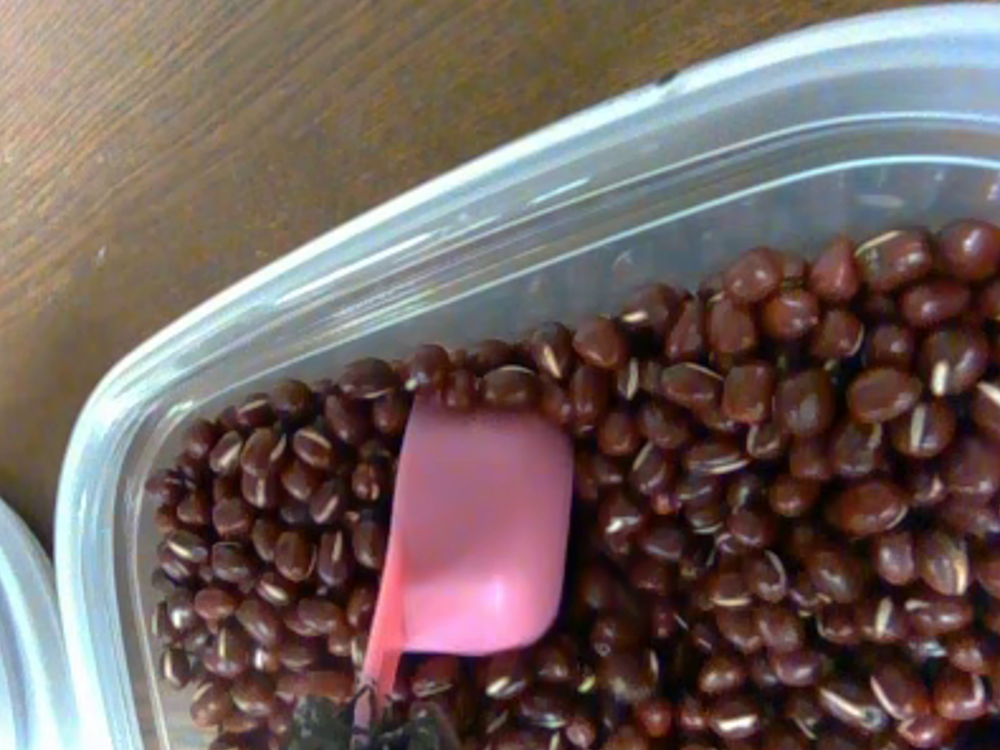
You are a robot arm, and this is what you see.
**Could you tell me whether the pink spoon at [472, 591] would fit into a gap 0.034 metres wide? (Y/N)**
Y

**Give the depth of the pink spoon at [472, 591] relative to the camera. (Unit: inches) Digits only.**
4.3

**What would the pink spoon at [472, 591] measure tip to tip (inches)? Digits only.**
1.3

